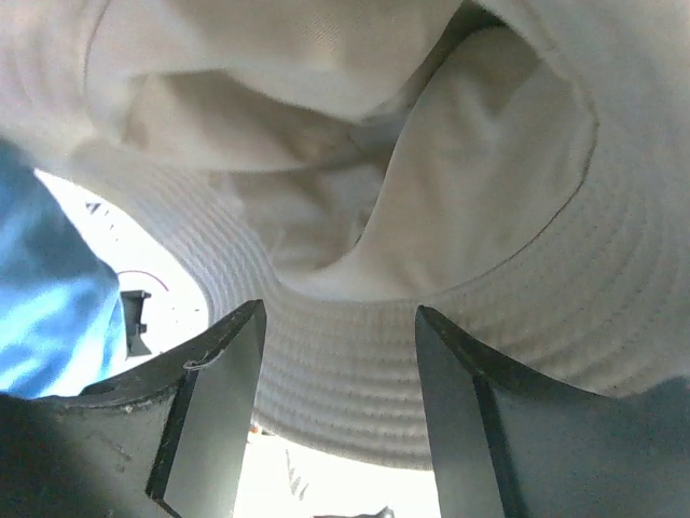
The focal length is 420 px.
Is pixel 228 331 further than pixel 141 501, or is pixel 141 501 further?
pixel 228 331

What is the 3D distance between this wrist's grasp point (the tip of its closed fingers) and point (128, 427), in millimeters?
98

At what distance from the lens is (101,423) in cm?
4.9

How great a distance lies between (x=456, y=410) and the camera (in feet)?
0.313

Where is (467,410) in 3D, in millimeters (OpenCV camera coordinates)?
(25, 31, 87)

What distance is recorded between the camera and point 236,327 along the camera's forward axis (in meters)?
0.115

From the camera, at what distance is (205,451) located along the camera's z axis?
0.283 ft

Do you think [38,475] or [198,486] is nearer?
[38,475]

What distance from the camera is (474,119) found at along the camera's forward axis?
0.156m

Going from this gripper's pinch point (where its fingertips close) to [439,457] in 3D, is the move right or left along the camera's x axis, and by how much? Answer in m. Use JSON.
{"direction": "right", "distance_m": 0.027}

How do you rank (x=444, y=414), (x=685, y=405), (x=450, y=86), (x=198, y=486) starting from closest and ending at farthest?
(x=685, y=405) → (x=198, y=486) → (x=444, y=414) → (x=450, y=86)

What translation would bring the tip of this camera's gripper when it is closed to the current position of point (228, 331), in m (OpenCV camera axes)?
(-0.029, 0.002, -0.038)

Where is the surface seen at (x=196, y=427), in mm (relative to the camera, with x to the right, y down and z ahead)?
(-29, 32, 81)

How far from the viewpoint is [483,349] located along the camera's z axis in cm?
10.0

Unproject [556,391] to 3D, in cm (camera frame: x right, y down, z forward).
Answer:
(3.7, 2.3, 7.3)

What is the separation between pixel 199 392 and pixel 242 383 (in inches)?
1.36

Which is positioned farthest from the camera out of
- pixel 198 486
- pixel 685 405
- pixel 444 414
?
pixel 444 414

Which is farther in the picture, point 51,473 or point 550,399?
point 550,399

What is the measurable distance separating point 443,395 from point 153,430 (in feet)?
0.229

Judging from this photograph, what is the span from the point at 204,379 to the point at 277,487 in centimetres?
146.4

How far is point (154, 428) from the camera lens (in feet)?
0.207

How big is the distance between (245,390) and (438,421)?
0.179 ft

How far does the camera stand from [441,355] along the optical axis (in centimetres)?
10.9

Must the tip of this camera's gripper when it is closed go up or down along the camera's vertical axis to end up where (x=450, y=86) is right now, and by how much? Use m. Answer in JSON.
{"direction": "up", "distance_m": 0.084}

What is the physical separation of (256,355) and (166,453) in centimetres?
6.7

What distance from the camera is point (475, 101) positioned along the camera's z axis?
15.7cm
